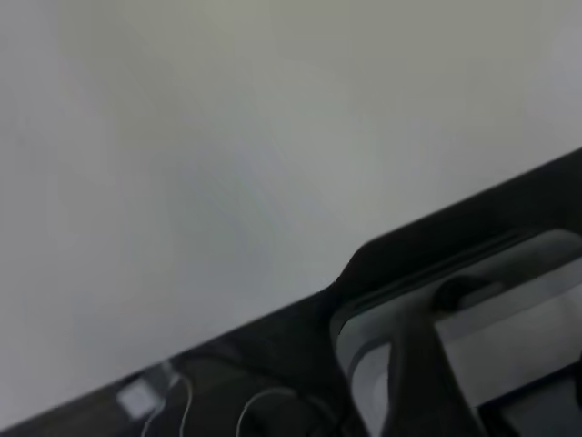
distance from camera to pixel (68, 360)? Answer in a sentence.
The camera is separated from pixel (68, 360) by 50.7 centimeters.
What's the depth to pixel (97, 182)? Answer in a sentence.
The estimated depth of pixel (97, 182) from the camera is 49.6 centimeters.
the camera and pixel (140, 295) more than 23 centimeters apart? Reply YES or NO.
YES
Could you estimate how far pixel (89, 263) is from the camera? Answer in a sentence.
Seen from the camera, pixel (89, 263) lies at a depth of 50.2 centimeters.
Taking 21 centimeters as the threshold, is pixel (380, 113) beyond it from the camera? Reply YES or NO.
YES
